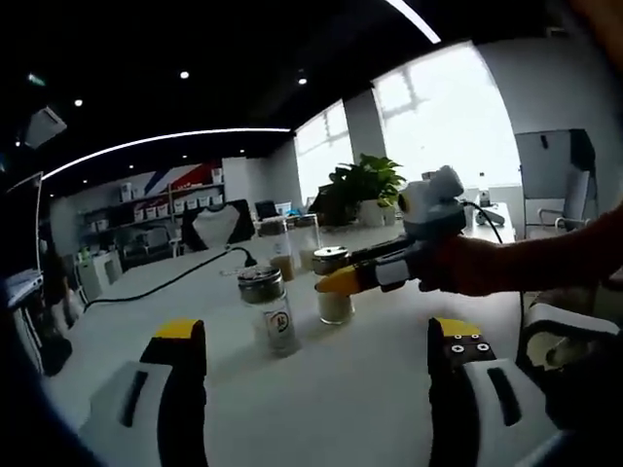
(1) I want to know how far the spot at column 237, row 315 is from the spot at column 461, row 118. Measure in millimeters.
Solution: 2533 mm
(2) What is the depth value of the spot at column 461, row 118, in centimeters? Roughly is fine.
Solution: 156 cm
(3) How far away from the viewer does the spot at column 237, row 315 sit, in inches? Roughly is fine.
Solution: 11 in
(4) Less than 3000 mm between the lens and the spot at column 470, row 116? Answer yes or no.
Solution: Yes
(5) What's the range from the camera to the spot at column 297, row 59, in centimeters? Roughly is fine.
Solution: 195 cm
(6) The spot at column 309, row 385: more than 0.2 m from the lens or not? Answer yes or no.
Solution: No
